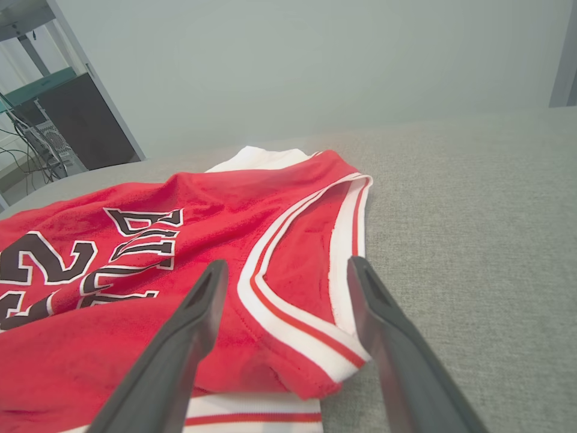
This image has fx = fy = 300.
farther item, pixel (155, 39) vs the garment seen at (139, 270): pixel (155, 39)
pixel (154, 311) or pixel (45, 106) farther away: pixel (45, 106)
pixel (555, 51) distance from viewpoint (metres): 0.472
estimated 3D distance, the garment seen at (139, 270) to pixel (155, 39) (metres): 0.621
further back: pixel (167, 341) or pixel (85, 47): pixel (85, 47)
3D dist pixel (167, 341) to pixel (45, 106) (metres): 1.418
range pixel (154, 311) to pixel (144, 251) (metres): 0.061
